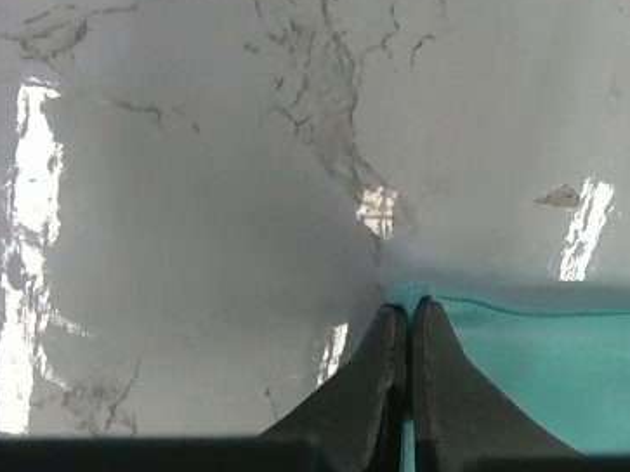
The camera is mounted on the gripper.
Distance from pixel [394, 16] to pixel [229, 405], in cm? roughly 9.1 cm
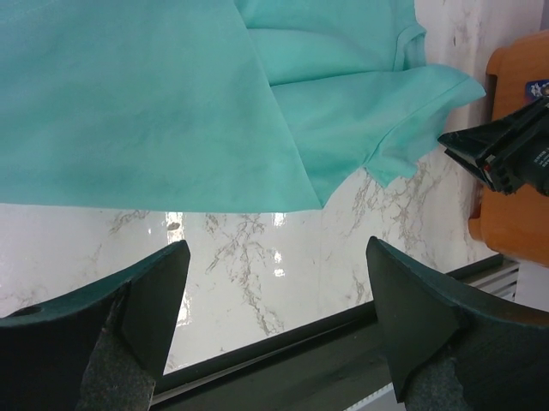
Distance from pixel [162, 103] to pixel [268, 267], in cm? roughly 18.8 cm
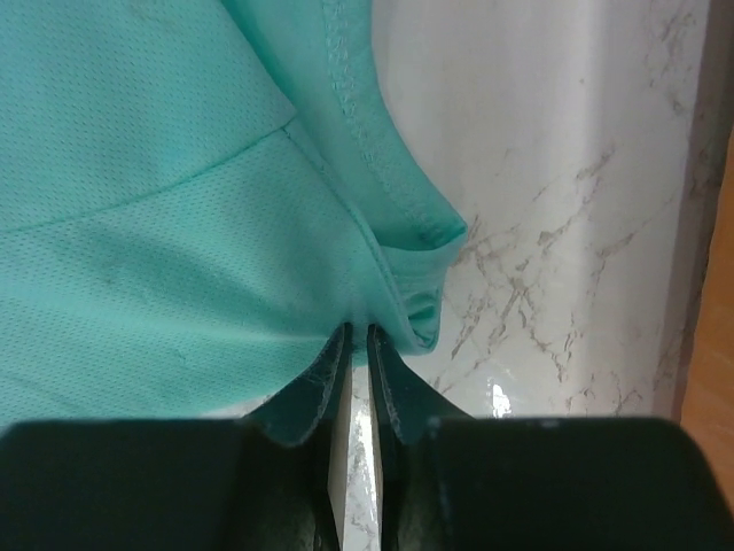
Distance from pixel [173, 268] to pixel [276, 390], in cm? roughly 5.8 cm
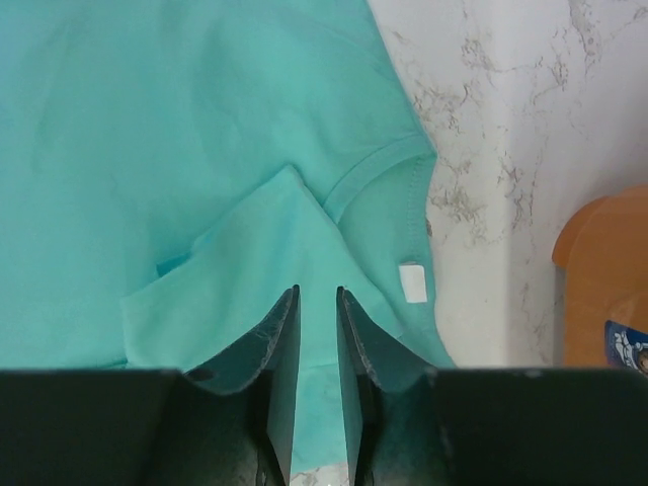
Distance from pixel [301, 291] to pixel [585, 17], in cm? roughly 27.7 cm
